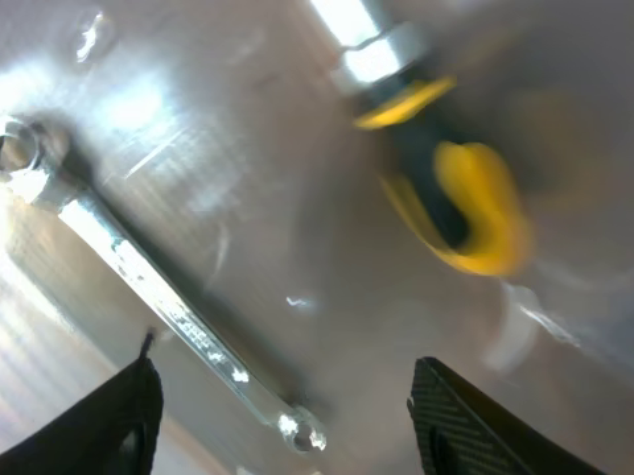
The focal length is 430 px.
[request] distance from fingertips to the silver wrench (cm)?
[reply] About 12.3cm straight-line.
